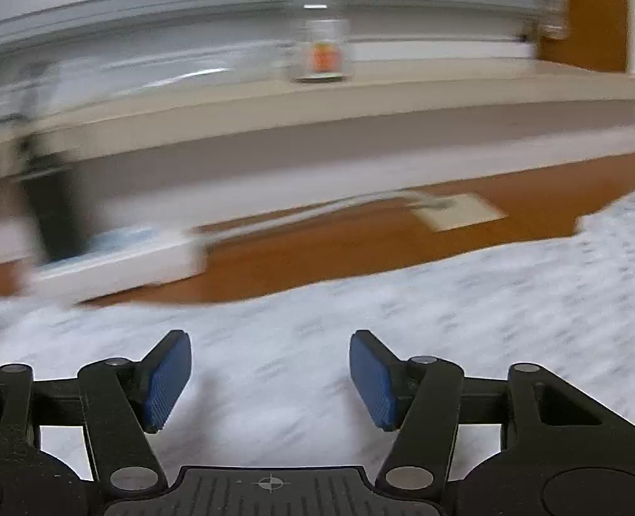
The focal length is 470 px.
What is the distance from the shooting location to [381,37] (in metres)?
0.469

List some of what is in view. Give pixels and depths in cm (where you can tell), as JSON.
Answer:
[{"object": "glass jar", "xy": [319, 38]}, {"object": "beige ledge", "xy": [325, 100], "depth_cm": 34.7}, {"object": "white box", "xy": [123, 264], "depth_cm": 30.1}]

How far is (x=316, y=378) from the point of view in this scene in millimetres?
224

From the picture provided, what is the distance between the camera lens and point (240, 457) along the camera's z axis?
7.14 inches

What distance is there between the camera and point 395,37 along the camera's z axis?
47.5 cm

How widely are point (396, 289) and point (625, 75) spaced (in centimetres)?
46.4

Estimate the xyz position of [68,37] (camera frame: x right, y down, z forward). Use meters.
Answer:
(-0.218, -0.193, 0.342)

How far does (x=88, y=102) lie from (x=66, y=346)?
8.19 inches

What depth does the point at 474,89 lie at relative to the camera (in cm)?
38.9

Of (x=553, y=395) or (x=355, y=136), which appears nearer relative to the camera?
(x=553, y=395)

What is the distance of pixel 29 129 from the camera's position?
11.01 inches

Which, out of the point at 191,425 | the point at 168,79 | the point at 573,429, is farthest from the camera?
the point at 168,79

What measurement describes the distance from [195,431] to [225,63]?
310mm

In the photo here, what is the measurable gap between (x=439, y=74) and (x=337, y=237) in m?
0.179

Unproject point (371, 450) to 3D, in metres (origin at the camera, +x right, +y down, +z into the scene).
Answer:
(0.024, 0.080, 0.185)

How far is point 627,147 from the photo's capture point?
21.97 inches

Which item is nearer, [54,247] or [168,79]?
[54,247]

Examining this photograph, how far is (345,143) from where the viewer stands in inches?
16.41
